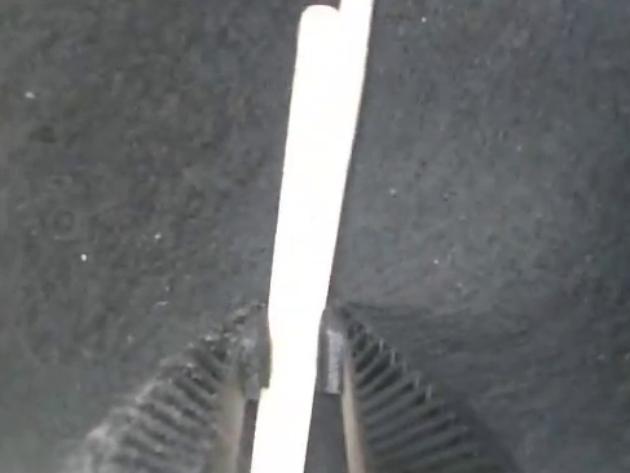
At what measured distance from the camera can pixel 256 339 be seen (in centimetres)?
11.3

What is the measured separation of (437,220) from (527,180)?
0.72 inches

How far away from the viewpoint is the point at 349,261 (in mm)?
117

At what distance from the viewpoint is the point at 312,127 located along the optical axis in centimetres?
11.0

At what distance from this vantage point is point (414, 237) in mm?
115

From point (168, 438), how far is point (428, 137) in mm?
69

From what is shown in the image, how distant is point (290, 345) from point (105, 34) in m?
0.068

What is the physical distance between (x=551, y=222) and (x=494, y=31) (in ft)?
0.124

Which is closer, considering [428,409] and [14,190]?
[428,409]

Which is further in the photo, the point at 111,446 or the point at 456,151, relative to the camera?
the point at 456,151

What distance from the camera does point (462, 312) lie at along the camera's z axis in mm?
119

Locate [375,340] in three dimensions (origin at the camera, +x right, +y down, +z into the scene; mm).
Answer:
(11, 19, 108)

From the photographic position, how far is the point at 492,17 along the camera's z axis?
105 mm

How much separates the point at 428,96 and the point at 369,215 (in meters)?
0.025

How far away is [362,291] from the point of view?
0.386 ft

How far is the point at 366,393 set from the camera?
0.100m

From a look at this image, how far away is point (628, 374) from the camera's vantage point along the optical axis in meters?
0.122

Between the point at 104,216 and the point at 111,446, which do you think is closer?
the point at 111,446

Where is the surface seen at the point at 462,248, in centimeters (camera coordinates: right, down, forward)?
(2.9, 0.2, 11.6)

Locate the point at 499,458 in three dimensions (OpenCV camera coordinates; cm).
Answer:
(2.7, 3.3, 8.6)

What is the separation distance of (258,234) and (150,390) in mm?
35
